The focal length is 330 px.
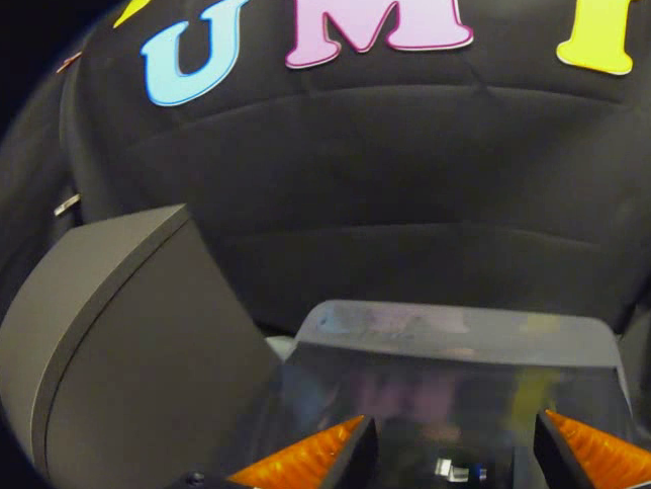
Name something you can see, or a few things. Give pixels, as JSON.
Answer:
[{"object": "tall grey box-shaped cabinet", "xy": [123, 368]}, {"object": "small top-loading washing machine", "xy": [462, 328]}]

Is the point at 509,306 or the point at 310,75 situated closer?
the point at 310,75

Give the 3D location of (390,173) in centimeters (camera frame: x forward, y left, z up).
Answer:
(64.0, -12.0, 16.2)

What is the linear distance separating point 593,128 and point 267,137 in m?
0.646

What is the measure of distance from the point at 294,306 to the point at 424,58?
2.625 ft

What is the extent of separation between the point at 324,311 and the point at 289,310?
59.0 centimetres

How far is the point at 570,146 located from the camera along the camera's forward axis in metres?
0.468

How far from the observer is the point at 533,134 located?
19.21 inches

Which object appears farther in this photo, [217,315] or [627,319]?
[627,319]

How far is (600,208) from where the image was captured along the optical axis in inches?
19.79

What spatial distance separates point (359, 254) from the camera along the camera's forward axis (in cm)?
78.7

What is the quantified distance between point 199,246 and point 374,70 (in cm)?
46.5

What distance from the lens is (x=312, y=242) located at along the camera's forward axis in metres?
0.810

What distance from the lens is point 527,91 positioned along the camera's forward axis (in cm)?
44.9

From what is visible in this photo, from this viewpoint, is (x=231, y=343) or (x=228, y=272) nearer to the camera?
(x=231, y=343)

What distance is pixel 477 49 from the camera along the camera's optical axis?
0.439m

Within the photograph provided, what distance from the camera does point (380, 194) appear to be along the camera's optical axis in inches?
26.61

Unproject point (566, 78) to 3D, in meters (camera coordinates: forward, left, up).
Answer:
(0.401, -0.367, 0.363)
